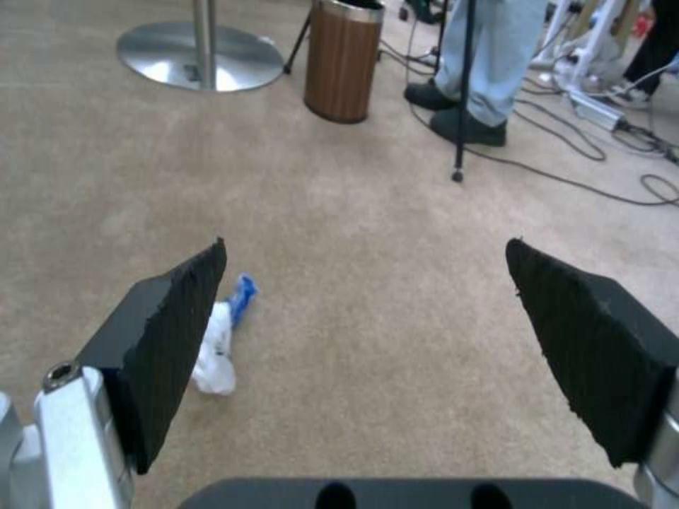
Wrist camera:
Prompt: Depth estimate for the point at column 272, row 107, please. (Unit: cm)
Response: 110.5

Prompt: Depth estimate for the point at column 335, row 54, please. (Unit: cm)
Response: 102.5

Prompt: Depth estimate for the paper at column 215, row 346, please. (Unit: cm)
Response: 47.8

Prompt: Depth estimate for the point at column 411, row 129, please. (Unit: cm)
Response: 122.1

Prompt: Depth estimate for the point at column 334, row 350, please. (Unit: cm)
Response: 59.3

